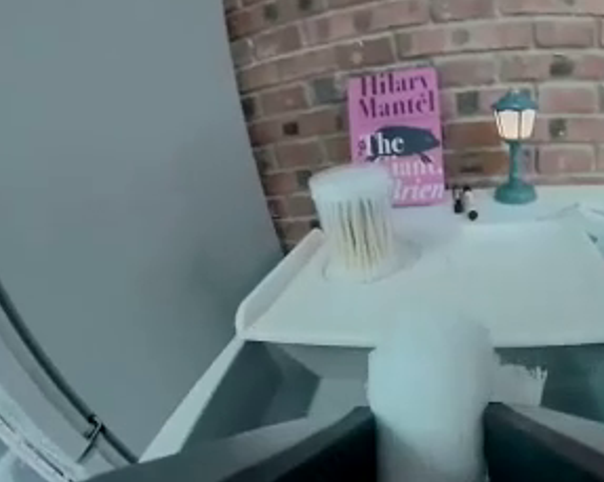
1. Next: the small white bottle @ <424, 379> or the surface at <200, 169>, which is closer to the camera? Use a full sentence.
Of the small white bottle @ <424, 379> and the surface at <200, 169>, nearest the camera position is the small white bottle @ <424, 379>.
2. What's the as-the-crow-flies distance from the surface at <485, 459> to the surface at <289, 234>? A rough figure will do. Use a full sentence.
The distance from the surface at <485, 459> to the surface at <289, 234> is 74 centimetres.
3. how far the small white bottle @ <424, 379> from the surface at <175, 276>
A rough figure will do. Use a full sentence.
The distance separating the small white bottle @ <424, 379> and the surface at <175, 276> is roughly 46 centimetres.
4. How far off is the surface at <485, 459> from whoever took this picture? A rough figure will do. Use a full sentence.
In camera coordinates, the surface at <485, 459> has a depth of 7 centimetres.
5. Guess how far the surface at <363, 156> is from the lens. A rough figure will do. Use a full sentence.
The z-distance from the camera to the surface at <363, 156> is 55 centimetres.
